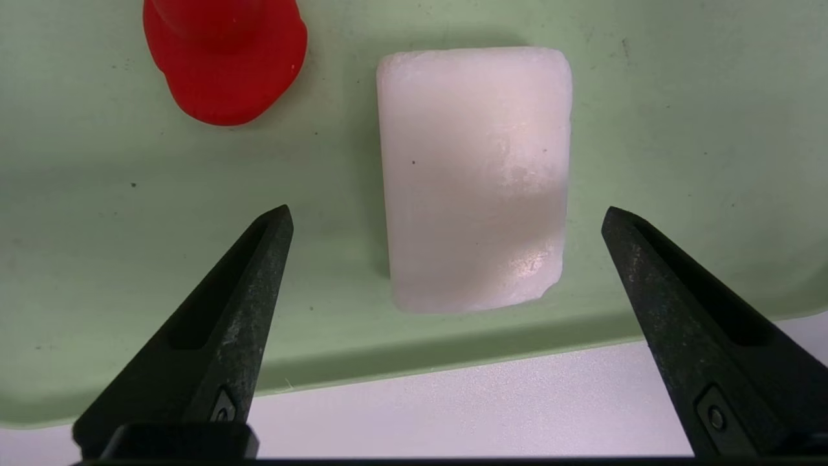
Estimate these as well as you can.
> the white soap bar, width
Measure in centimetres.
5.9 centimeters
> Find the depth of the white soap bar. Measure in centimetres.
12.9 centimeters
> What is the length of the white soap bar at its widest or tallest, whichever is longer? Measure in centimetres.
8.4 centimeters
